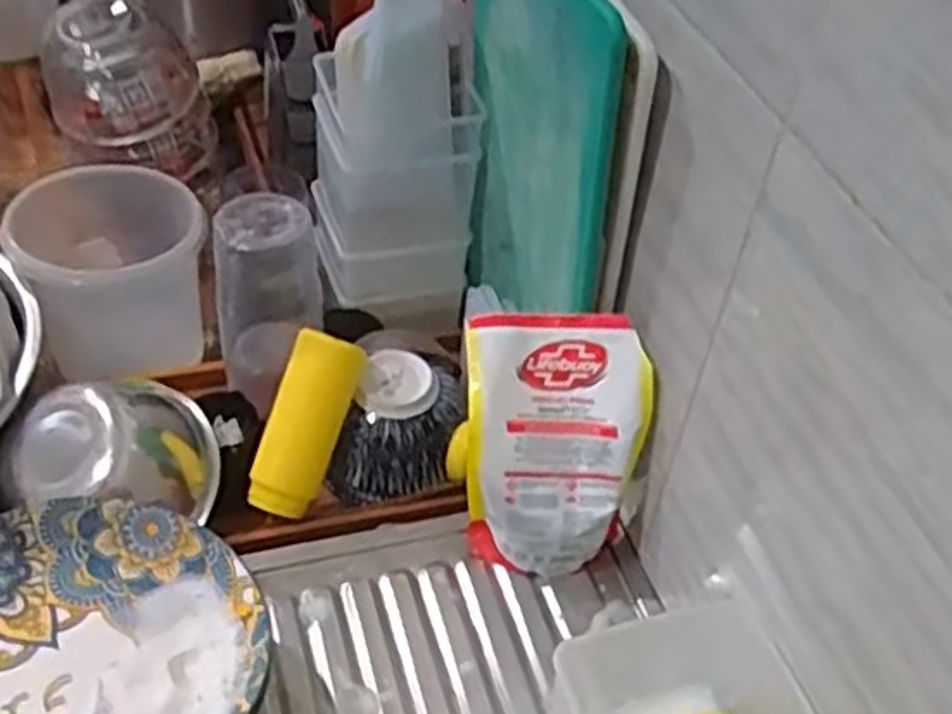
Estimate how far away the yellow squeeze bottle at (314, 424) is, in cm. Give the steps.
Edges: (336, 337), (272, 515)
True span ≈ 15.8 cm
Span in the image = √((336 - 272)² + (515 - 337)²) = 189 px
Focal length ≈ 1020 px
Distance from the camera = focal length × true span / span in the image = 1020 × 15.8 / 189 = 85.3 cm
